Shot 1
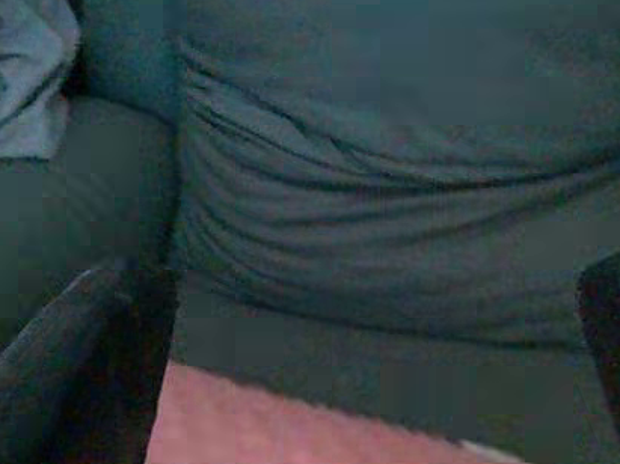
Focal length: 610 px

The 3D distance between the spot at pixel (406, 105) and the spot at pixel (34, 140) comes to 35 cm.
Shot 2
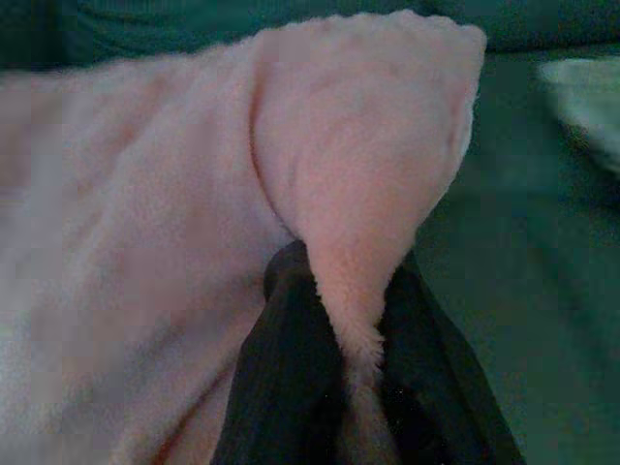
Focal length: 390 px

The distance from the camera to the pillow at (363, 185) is 7 cm.
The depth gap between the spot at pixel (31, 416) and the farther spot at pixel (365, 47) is 6 cm.
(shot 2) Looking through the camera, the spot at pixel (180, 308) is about 9 cm away.
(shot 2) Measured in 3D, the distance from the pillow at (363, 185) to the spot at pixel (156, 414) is 6 cm.
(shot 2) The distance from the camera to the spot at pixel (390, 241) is 7 cm.
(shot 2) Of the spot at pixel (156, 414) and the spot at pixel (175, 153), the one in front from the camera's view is the spot at pixel (156, 414).
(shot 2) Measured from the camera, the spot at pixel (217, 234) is 10 cm away.
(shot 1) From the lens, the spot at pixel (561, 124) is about 51 cm away.
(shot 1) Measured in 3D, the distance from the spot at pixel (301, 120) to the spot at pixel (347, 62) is 7 cm.
